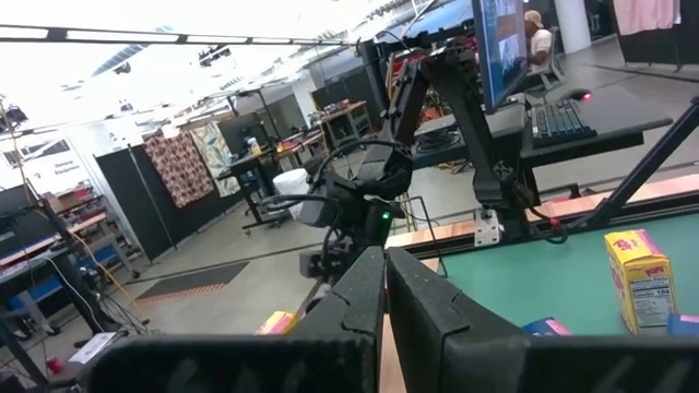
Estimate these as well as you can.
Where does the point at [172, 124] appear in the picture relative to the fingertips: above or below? The point at [172, 124] appears above the fingertips in the picture.
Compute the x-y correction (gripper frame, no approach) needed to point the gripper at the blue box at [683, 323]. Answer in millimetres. The sideways and vertical offset from the gripper's axis to the blue box at [683, 323] is 269 millimetres to the right and 145 millimetres down.
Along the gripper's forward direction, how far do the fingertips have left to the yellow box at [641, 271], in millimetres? 239 millimetres from the fingertips.
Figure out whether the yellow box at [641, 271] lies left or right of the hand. Pretty sure it's right.
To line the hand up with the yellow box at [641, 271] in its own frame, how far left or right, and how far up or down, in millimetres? Shift 306 millimetres to the right and 150 millimetres down.
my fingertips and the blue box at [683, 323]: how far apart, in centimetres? 33.9 centimetres from the fingertips.
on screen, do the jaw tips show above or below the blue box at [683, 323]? The jaw tips appear above the blue box at [683, 323] in the picture.
